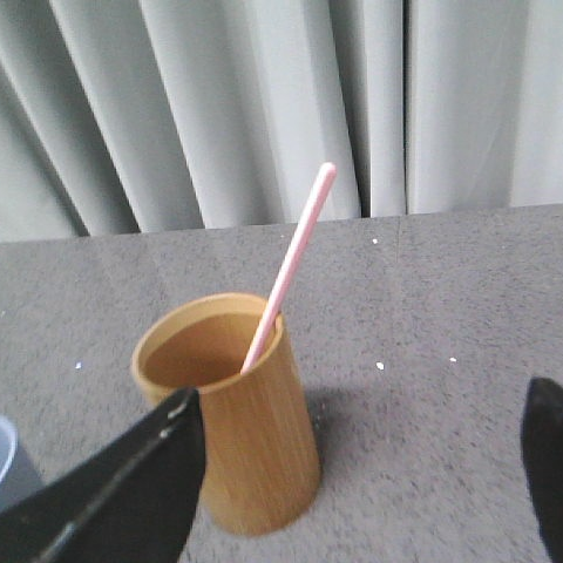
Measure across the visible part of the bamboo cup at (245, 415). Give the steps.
Physical size ~ 14.5 cm
Edge pixels: (184, 305), (300, 513)
Apparent size = sqrt((300 - 184)**2 + (513 - 305)**2) = 238 px
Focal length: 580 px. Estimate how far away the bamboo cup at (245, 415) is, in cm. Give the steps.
Depth = focal length * physical size / apparent size = 580 * 14.5 / 238 = 35.3 cm
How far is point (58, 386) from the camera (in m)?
0.491
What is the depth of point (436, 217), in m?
0.630
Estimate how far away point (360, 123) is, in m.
0.610
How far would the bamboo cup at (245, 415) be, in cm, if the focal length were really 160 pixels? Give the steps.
Depth = focal length * physical size / apparent size = 160 * 14.5 / 238 = 9.7 cm
